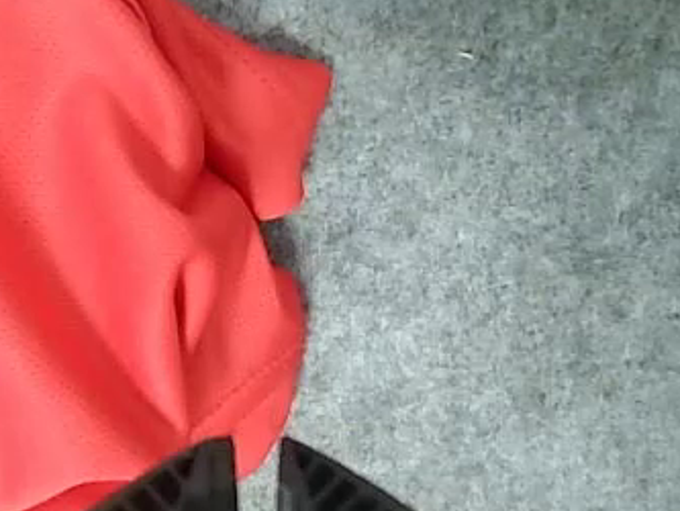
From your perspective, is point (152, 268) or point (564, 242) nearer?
point (152, 268)

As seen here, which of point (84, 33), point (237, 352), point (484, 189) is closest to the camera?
point (84, 33)

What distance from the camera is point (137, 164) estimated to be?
173mm

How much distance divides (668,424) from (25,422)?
0.520 feet

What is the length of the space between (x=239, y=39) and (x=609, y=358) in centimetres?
11.9

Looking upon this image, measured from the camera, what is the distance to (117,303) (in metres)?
0.176

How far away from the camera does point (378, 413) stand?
237mm

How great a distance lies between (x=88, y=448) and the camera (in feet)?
0.561

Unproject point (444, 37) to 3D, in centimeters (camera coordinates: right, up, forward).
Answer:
(2.4, 5.0, 22.0)

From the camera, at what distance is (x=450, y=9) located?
0.218 metres

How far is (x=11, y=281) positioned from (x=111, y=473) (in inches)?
1.62

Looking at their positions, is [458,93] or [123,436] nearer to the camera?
[123,436]

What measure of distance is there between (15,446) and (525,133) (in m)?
0.135

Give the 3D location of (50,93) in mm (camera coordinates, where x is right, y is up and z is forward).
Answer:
(-55, 31, 173)

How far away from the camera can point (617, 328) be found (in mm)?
233

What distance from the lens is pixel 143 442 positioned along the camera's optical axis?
0.176m

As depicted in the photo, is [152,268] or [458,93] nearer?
[152,268]

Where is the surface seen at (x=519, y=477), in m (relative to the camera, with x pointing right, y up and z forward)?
(0.047, -0.058, 0.240)

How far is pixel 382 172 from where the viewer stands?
226mm

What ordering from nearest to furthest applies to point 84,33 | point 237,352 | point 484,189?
point 84,33
point 237,352
point 484,189

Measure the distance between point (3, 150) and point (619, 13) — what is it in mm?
140

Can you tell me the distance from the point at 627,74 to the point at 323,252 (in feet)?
0.269

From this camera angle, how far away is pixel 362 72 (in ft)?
0.726
